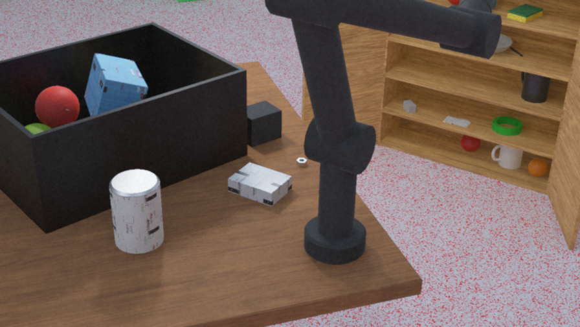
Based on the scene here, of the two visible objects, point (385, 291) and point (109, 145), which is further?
point (109, 145)

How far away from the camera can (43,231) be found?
1.281 m

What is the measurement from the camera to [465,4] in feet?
4.450

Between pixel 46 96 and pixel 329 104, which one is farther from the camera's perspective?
pixel 46 96

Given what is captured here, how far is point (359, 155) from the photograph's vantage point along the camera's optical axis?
1.140 meters

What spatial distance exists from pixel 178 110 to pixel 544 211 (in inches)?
64.39

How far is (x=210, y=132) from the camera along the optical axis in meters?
1.422

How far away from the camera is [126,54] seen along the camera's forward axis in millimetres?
1594

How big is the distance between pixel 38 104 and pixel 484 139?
171.2 centimetres

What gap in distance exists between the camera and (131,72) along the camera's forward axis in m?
1.367

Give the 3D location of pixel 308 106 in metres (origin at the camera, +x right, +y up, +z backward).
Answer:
(0.062, 0.194, -2.763)

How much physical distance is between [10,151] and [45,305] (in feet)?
0.925

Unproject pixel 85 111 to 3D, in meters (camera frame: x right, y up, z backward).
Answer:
(-0.397, 0.101, -1.582)

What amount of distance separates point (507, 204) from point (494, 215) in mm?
84

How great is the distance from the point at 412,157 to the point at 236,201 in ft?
5.346

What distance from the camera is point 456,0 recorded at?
2632 mm

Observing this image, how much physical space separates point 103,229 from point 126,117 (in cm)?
18.1

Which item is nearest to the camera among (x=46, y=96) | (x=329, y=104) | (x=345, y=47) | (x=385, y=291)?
(x=329, y=104)

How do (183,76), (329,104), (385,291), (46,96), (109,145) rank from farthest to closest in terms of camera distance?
(183,76) → (46,96) → (109,145) → (385,291) → (329,104)

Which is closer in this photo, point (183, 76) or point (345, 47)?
point (183, 76)

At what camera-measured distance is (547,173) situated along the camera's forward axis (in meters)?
2.806

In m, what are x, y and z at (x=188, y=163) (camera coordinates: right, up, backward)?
(-0.176, 0.001, -1.416)

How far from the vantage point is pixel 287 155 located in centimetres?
150.7
